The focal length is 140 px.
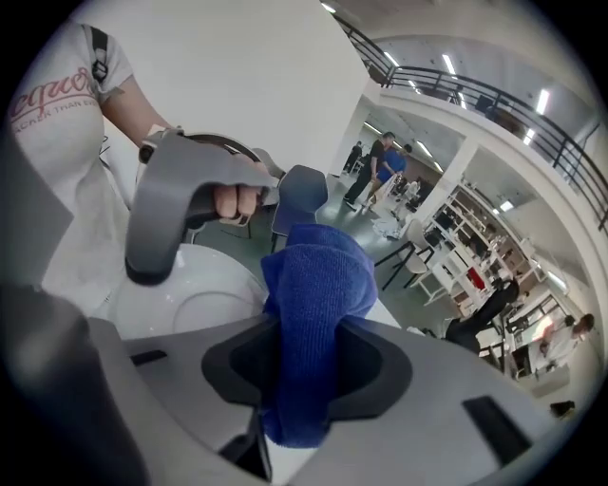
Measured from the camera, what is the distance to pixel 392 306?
4.669ft

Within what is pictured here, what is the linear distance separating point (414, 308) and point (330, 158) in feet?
7.274

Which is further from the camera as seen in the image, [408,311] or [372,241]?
[372,241]

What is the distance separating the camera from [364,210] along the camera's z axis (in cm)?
299.9

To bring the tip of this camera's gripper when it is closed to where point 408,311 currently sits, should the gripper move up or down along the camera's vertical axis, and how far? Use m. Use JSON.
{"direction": "down", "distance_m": 0.779}

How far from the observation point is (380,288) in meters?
1.564

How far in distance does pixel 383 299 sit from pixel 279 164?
191.6 centimetres

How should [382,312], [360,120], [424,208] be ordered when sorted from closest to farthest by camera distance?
[382,312]
[424,208]
[360,120]

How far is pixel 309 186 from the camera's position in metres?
1.197

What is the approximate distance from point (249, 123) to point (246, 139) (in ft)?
0.466

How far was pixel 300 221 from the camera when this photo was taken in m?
1.230

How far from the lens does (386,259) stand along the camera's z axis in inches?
60.78

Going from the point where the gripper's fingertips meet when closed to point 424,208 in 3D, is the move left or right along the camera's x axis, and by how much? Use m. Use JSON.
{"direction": "right", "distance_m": 2.177}

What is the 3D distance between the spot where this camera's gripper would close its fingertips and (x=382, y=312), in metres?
0.474

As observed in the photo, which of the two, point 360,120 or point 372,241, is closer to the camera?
point 372,241

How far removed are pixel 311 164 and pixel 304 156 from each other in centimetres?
15.6

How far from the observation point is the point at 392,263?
196.9 centimetres

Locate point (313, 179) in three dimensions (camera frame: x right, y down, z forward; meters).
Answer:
(0.061, -0.541, 1.171)

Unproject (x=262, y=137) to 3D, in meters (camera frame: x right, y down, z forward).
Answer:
(-0.421, -1.008, 1.152)

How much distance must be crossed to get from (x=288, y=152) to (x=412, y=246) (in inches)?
63.56

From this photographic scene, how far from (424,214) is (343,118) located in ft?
7.090

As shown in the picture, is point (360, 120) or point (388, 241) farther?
point (360, 120)

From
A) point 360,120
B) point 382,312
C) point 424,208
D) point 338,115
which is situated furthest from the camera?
point 360,120

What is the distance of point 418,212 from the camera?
7.519 feet

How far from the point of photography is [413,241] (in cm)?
137.6

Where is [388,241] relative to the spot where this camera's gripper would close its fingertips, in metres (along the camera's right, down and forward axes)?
(1.478, -0.075, 2.291)

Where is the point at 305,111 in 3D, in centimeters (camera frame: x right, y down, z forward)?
(-1.4, -129.7, 112.1)
